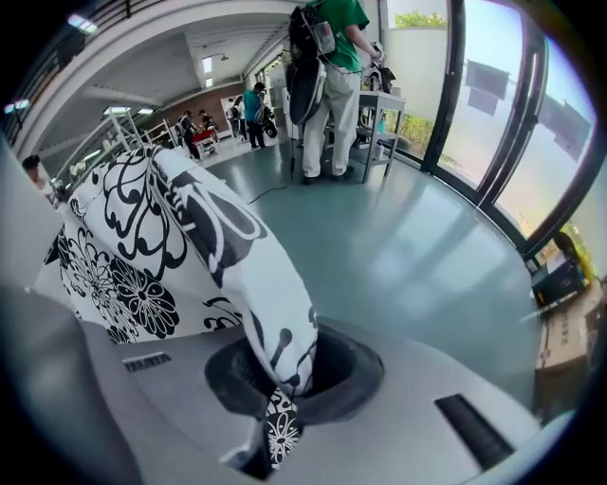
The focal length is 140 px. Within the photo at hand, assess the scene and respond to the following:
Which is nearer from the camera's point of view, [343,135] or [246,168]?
[343,135]

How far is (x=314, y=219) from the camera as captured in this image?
0.934 metres

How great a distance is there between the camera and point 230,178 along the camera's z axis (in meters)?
1.516

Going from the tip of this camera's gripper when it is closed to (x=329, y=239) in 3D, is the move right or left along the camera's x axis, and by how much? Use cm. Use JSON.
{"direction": "right", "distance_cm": 17.2}

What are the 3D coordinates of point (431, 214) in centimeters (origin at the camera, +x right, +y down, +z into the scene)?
(102.5, -24.1, 89.0)

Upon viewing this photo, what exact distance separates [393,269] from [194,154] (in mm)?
5324

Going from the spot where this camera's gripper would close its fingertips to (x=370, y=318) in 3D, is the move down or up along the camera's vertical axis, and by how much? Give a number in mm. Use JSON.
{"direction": "down", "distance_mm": 260}

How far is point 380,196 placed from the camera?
3.434 ft

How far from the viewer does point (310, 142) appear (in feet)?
3.375

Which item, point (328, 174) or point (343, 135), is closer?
point (343, 135)

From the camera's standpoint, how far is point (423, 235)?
0.774 metres

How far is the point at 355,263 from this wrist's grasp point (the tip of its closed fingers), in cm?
66.4

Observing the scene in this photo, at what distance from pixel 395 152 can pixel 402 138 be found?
0.680 ft

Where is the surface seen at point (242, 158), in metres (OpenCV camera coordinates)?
(-0.934, -1.378, 1.986)

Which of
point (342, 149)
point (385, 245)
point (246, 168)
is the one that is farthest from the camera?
point (246, 168)

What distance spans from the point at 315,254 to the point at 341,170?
33.89 inches

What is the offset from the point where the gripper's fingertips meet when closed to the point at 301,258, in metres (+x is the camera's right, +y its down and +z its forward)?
(0.007, 0.017, 0.652)

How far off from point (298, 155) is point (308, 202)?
1.123 metres

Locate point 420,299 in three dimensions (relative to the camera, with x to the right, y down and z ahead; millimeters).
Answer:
(570, 262, 543)

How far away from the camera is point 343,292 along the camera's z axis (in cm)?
62.2

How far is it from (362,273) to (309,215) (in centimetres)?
51.4

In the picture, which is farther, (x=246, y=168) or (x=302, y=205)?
(x=246, y=168)

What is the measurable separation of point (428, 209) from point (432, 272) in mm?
626

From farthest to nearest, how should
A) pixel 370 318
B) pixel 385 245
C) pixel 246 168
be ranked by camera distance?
pixel 246 168
pixel 385 245
pixel 370 318

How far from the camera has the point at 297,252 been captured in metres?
0.783

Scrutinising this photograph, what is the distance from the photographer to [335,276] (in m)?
0.676

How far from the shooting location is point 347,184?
1184 mm
